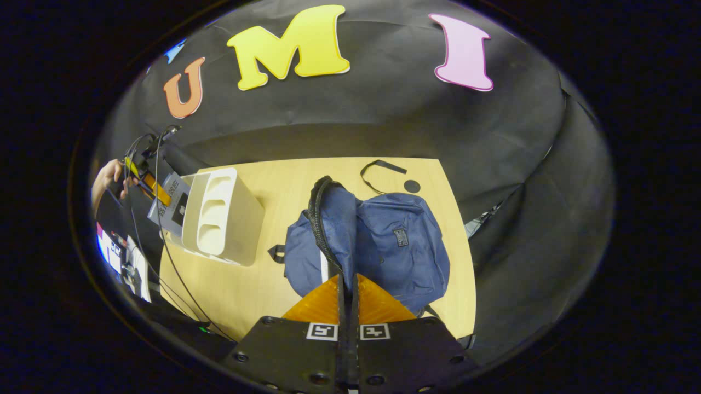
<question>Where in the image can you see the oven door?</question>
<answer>I can't find the oven door in this picture.</answer>
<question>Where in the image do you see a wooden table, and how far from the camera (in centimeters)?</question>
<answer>column 257, row 284, 38.1 centimeters</answer>
